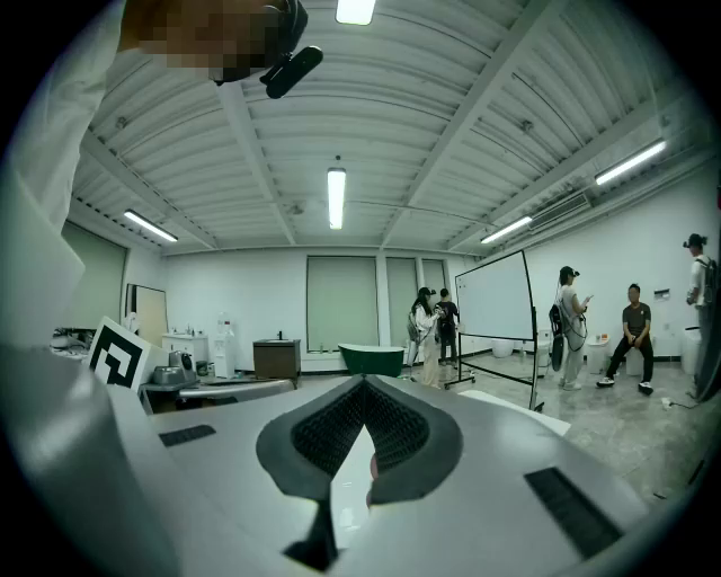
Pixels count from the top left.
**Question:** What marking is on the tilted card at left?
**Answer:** A black-and-white square fiducial pattern

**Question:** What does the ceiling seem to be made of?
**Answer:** Metal

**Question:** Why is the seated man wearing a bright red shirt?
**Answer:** He isn't; his shirt is dark.

**Question:** Determine the distance from the spot at pixel (341, 130) to the green tub seen at (373, 358).
**Answer:** 4.6 meters

